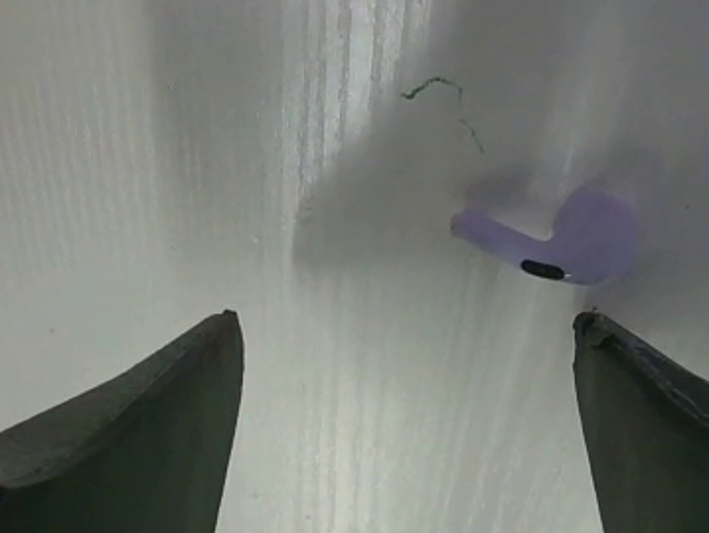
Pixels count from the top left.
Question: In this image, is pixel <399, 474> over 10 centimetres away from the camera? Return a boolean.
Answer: True

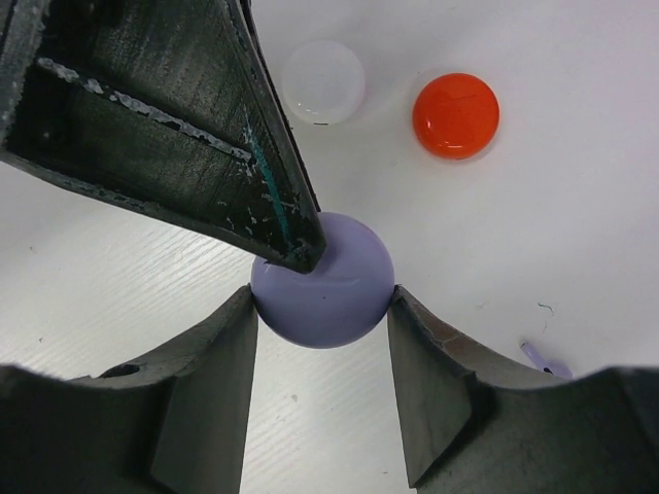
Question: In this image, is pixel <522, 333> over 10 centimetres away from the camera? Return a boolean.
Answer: True

